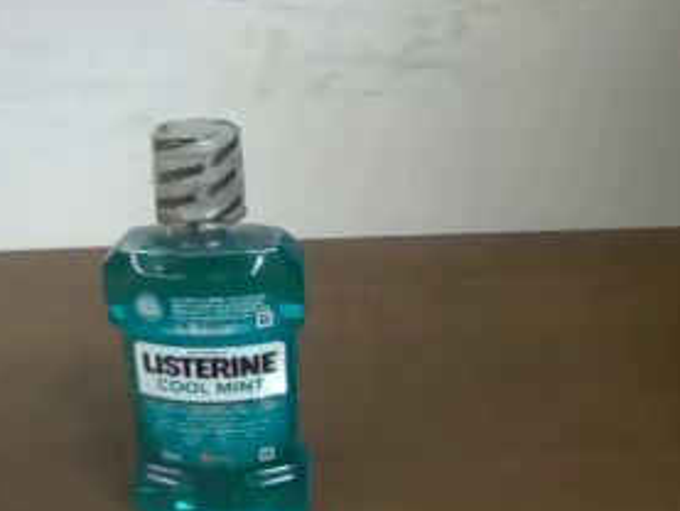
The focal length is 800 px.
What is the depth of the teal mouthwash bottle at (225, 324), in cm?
29.9
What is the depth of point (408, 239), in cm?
63.1
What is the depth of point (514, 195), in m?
0.631
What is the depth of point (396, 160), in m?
0.611
